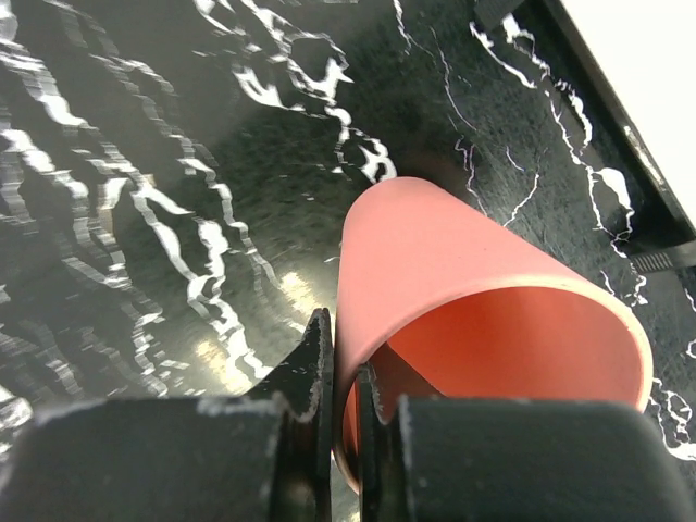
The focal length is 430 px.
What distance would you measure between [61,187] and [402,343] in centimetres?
22.3

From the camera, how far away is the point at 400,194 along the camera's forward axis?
0.645 feet

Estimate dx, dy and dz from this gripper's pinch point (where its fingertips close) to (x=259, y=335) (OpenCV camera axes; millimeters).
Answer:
(-58, 25, 124)

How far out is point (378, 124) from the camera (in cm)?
22.4

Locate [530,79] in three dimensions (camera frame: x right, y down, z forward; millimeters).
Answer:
(89, -93, 210)

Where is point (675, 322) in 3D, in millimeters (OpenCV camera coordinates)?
(188, 33, 245)

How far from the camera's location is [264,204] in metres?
0.24

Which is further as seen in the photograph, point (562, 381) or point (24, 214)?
point (24, 214)

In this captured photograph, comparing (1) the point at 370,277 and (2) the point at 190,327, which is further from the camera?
(2) the point at 190,327

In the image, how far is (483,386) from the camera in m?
0.16

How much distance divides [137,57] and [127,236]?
0.334ft

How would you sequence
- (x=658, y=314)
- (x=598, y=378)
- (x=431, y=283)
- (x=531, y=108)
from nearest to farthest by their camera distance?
(x=431, y=283) < (x=598, y=378) < (x=531, y=108) < (x=658, y=314)

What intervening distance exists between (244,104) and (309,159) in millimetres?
45

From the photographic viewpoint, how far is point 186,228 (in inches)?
9.97

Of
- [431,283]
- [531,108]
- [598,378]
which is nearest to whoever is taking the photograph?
[431,283]

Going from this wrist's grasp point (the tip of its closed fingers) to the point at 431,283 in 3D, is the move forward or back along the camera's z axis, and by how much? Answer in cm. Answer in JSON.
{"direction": "back", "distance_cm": 4.9}

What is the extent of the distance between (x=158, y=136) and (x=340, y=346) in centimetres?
18.9

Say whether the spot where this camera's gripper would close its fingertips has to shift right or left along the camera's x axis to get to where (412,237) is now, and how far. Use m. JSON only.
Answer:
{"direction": "right", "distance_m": 0.020}

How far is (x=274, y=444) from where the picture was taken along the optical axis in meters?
0.04

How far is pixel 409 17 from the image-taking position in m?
0.21

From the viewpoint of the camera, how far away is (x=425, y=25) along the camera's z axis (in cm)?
20.7

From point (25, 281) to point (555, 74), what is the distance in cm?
33.8

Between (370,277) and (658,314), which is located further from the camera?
(658,314)

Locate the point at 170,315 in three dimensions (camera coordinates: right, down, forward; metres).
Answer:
(-0.118, 0.032, 0.274)

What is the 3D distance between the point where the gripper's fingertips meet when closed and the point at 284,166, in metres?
0.12

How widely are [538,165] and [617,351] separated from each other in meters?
0.14

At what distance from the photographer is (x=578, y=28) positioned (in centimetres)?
18.0
